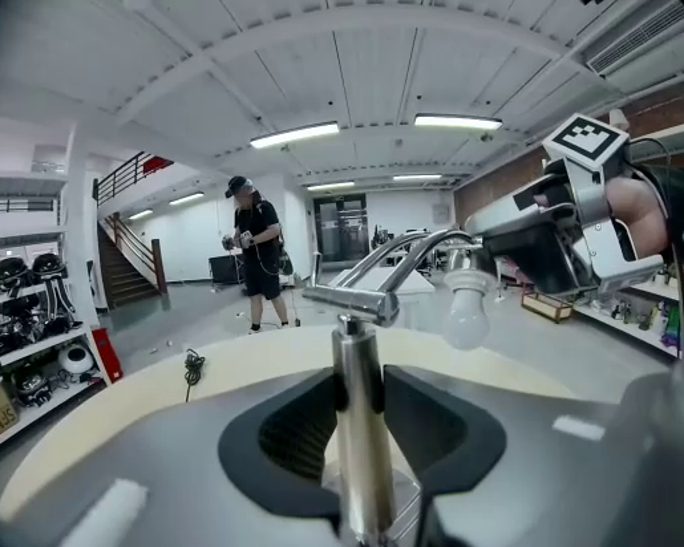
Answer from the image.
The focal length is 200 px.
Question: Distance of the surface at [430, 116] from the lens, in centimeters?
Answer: 194.9 cm

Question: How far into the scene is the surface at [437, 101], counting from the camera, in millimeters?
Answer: 2042 mm

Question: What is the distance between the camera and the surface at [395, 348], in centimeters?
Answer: 48.1 cm

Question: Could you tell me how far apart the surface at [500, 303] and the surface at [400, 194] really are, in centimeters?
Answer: 329.1 cm

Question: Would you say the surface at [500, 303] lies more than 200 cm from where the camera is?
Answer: yes

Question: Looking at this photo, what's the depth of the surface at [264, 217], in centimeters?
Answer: 192.3 cm

